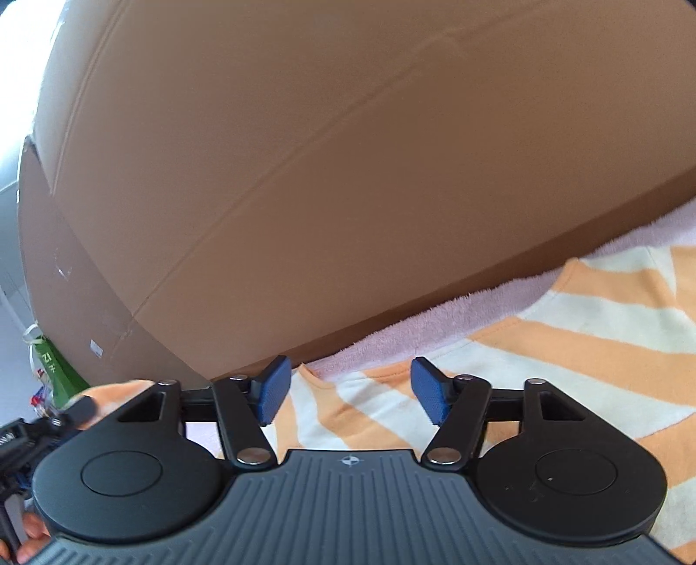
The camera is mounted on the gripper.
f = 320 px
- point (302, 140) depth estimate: 8 in.
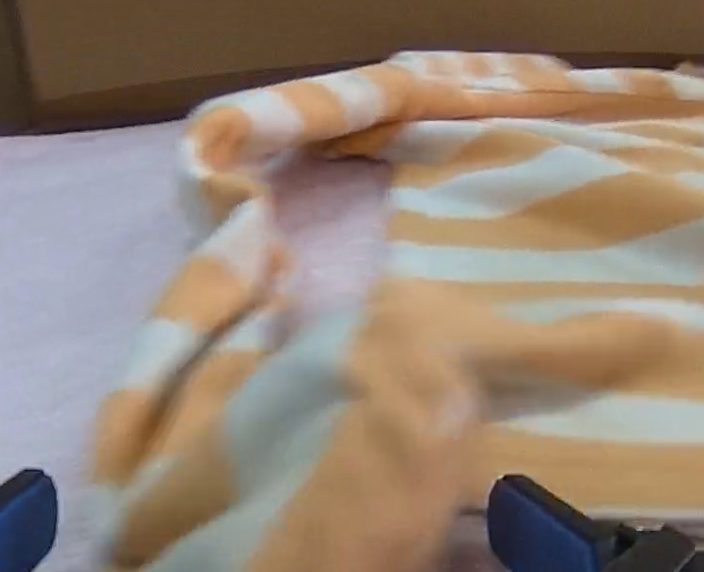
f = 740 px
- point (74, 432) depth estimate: 8 in.
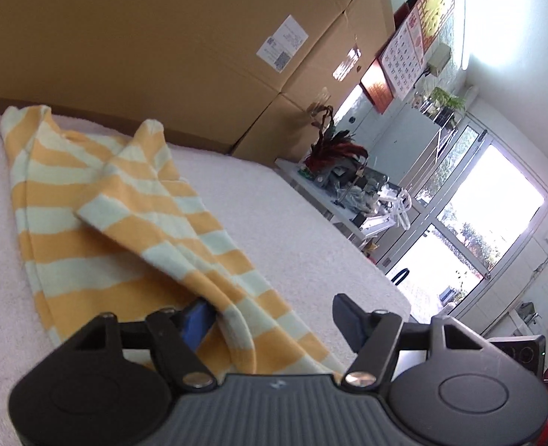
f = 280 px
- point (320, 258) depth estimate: 14 in.
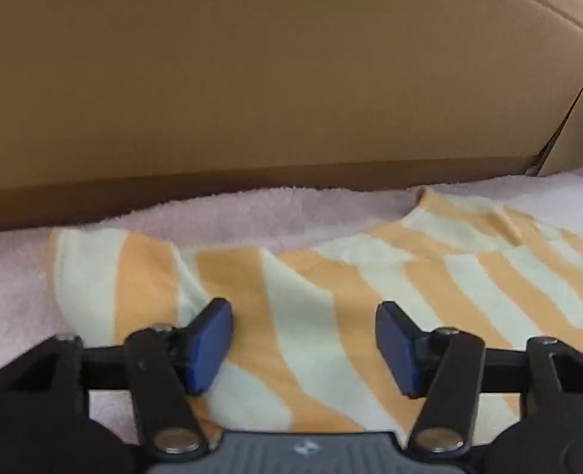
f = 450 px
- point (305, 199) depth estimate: 10 in.
